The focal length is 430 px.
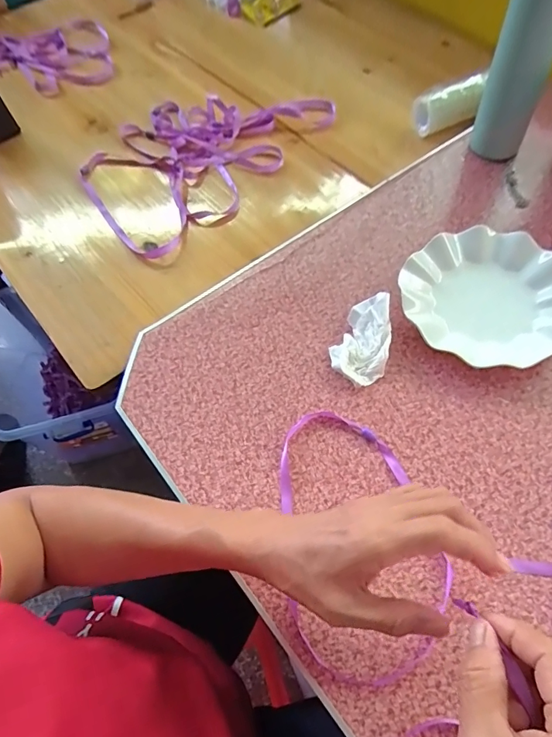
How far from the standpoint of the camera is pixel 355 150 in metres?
0.67

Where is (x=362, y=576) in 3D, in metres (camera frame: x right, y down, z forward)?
(0.052, 0.126, 0.235)

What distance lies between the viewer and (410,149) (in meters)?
0.68

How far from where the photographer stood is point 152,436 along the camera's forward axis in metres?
0.43

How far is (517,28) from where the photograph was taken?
497 mm

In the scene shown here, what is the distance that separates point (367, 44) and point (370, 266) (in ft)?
2.14

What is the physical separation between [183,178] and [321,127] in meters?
0.23

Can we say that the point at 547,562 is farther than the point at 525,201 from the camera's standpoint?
No

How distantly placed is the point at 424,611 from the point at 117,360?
42.9 centimetres

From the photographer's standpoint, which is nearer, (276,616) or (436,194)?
(276,616)

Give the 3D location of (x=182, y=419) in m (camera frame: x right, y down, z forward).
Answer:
(-0.094, 0.058, 0.443)

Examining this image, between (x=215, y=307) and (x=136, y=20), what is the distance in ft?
2.38

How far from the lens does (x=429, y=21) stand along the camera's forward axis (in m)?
0.92

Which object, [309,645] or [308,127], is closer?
[309,645]

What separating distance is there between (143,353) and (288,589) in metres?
0.32

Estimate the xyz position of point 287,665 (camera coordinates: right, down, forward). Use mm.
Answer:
(25, 696, 887)

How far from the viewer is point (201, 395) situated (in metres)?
0.46

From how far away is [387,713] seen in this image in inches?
10.97

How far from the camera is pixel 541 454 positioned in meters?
0.38

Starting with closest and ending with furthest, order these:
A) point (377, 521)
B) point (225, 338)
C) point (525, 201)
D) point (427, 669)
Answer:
point (377, 521), point (427, 669), point (225, 338), point (525, 201)

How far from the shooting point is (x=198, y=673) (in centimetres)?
33.7

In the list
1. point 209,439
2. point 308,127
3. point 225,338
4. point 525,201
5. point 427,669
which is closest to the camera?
point 427,669

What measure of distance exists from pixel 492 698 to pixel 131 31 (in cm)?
114.6
